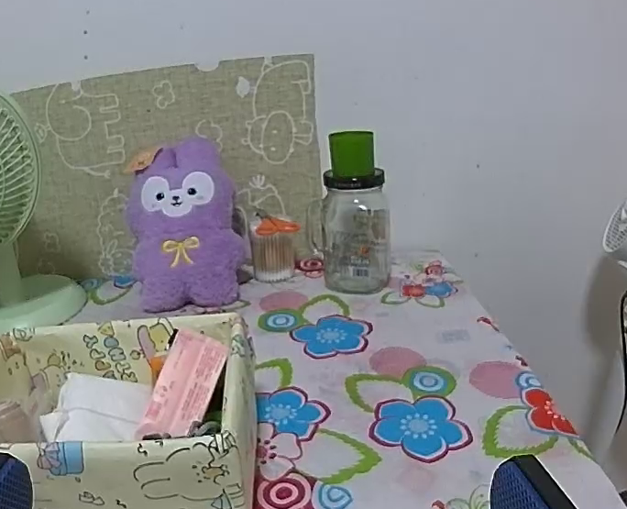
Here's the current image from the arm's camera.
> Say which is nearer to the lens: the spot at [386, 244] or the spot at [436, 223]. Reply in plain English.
Between the spot at [386, 244] and the spot at [436, 223], the lens is nearest to the spot at [386, 244].
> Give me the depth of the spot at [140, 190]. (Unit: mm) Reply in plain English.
The distance between the camera and the spot at [140, 190] comes out to 679 millimeters.
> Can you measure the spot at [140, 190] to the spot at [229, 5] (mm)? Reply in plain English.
Measured in 3D, the distance from the spot at [140, 190] to the spot at [229, 5] is 270 millimeters.
